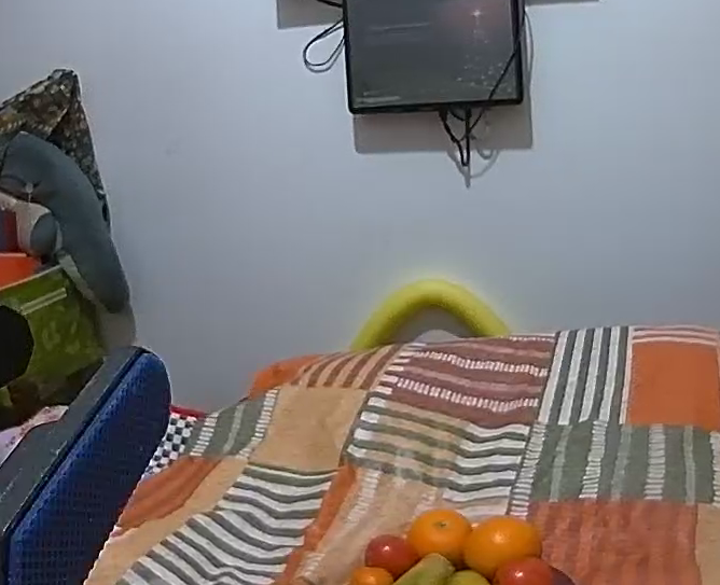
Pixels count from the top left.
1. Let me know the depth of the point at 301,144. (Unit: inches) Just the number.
62.3
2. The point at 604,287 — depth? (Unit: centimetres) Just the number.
147.1
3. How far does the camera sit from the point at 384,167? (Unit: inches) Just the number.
60.6
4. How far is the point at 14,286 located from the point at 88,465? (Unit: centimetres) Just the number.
168.3
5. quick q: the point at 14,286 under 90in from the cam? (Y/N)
Y
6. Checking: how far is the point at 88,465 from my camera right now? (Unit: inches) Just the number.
4.0
